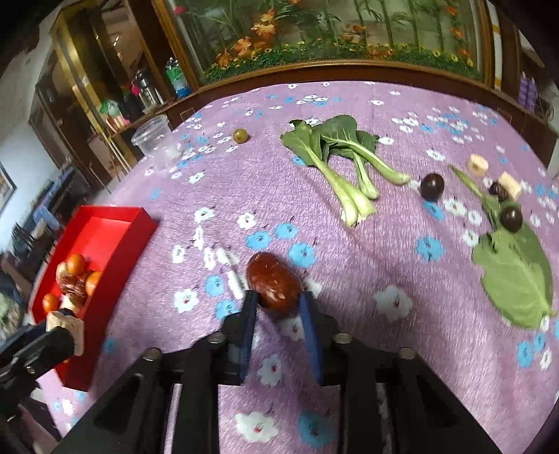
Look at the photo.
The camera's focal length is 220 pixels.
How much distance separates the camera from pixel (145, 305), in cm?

About 17.0cm.

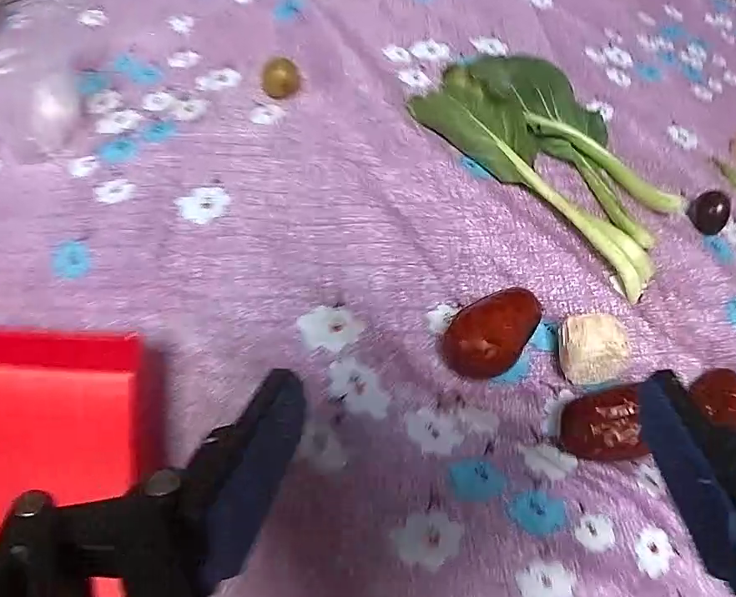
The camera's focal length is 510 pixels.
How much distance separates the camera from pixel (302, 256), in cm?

About 23.3cm.

